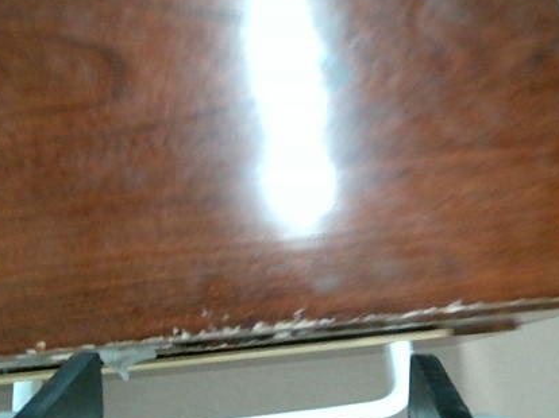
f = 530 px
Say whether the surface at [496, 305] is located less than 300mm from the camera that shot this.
yes
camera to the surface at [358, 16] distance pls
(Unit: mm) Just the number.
224
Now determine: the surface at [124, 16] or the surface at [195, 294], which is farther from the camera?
surface at [124, 16]
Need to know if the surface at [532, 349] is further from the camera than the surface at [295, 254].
yes
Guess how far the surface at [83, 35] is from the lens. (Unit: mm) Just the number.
209
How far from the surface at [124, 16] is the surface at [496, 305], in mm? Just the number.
183
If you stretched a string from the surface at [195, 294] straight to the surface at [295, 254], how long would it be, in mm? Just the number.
37
